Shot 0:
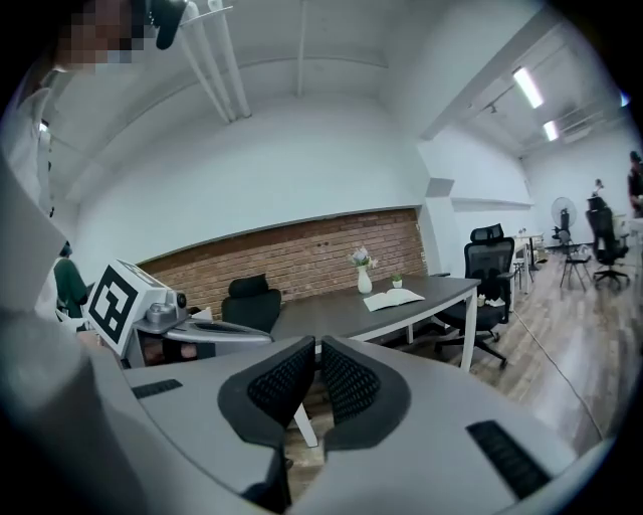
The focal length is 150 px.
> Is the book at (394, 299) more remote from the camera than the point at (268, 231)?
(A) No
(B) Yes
A
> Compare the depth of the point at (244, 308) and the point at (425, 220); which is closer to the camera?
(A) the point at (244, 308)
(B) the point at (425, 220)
A
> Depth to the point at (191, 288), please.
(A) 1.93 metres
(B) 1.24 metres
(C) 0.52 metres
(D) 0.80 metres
B
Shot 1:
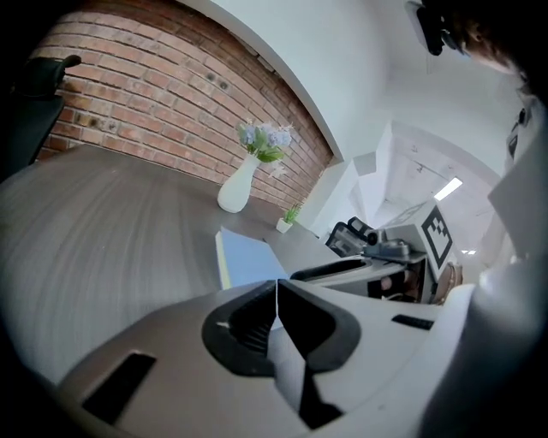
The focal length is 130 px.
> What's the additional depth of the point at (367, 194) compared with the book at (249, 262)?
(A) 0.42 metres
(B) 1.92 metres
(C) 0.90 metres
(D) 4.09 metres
B
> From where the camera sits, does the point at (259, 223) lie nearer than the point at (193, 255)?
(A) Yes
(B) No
B
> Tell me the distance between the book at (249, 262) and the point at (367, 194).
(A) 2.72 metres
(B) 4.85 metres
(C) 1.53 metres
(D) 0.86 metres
A
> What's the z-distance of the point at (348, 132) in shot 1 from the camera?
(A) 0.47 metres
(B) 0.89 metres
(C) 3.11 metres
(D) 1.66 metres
B
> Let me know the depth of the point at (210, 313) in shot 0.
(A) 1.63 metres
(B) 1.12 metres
B
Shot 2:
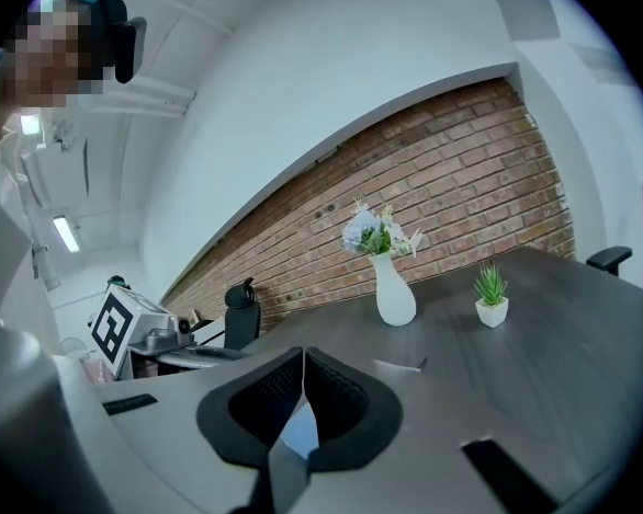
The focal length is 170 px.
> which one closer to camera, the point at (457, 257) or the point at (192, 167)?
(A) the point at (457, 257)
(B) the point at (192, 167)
A
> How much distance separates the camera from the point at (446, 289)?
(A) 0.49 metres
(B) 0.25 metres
A
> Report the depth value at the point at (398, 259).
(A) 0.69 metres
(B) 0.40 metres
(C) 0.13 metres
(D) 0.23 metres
A
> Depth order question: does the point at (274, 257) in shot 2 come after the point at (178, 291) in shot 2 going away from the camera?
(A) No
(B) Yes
A
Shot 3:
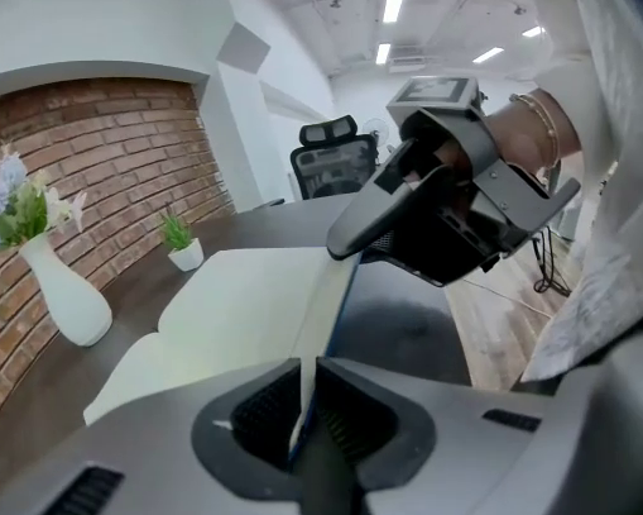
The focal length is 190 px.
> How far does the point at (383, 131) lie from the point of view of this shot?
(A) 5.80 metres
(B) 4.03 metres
B
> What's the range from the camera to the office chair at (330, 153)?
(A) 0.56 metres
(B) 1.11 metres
B
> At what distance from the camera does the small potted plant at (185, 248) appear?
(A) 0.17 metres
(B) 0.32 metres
B
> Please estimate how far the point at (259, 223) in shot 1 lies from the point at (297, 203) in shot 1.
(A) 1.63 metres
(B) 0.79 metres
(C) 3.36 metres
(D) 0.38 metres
B
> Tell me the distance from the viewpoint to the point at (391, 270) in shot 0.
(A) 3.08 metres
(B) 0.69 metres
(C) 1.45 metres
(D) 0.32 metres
C
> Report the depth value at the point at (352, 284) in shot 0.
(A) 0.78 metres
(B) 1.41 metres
B
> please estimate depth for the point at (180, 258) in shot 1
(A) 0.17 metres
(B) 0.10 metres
A
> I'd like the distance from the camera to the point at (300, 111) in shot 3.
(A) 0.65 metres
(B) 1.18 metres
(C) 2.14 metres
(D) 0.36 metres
C
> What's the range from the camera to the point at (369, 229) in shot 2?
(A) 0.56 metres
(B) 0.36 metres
B
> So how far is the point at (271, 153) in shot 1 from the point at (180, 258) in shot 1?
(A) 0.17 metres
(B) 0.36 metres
B
